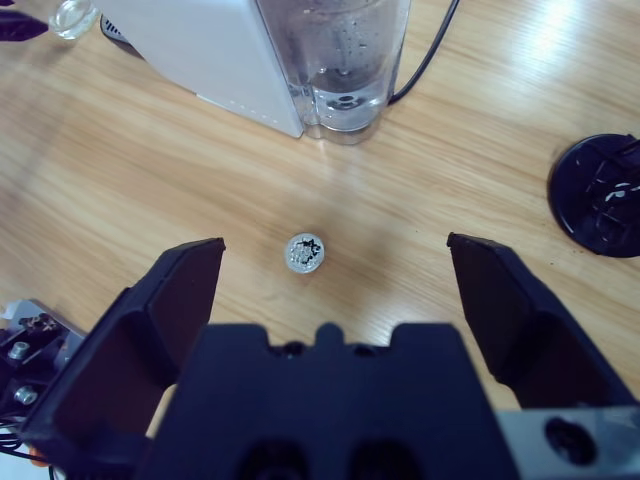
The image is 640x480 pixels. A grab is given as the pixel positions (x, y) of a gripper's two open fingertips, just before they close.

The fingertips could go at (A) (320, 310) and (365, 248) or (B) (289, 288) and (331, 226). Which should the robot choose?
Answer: B

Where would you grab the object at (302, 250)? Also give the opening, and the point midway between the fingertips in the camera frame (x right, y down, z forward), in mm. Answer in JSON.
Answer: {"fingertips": [[279, 255], [336, 255]], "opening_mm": 53, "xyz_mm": [-19, 1, 274]}

